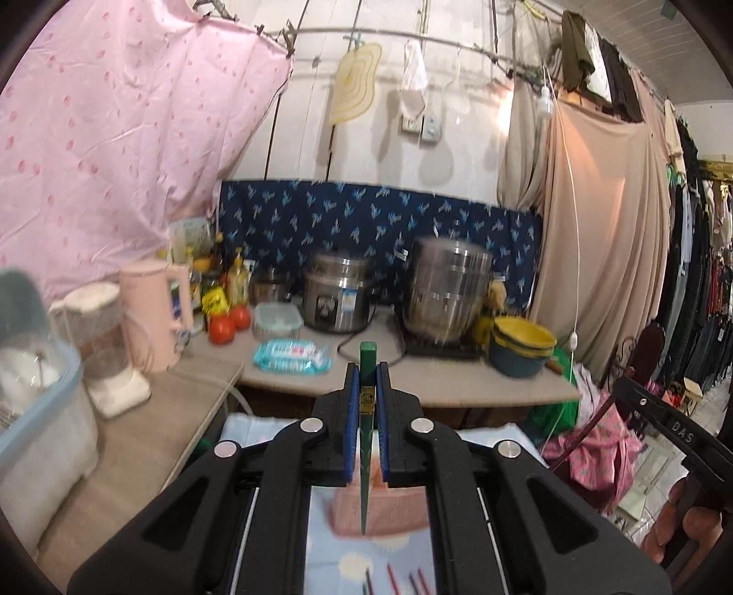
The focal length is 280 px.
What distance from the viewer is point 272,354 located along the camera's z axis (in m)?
0.686

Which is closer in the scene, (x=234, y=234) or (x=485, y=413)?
(x=485, y=413)

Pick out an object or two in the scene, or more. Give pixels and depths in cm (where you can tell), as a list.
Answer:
- pink kettle [158, 311]: 49.9 cm
- pink woven basket [393, 514]: 29.8 cm
- counter [412, 389]
- blue bin [41, 412]
- tall steel pot [446, 283]: 82.1 cm
- rice cooker [336, 292]: 88.9 cm

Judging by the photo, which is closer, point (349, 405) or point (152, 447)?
point (349, 405)

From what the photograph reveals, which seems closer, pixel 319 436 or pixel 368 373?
pixel 319 436

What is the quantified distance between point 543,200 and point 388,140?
754 mm

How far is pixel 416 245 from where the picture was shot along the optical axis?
880 mm

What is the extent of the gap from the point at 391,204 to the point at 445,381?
70.8 centimetres

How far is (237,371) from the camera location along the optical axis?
1.993 ft

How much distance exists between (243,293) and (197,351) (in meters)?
0.353

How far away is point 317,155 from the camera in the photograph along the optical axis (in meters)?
1.124

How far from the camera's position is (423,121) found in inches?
41.69

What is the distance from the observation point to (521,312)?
1096 millimetres

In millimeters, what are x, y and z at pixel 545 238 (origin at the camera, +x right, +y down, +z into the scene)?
(772, -252, 1023)

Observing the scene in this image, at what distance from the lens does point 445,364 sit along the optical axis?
2.810ft

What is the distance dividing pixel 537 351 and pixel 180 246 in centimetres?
127.3

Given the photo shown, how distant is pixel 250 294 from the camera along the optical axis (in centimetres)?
104.9

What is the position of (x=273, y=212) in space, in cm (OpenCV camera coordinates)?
(-39.0, -35.5, 109.6)
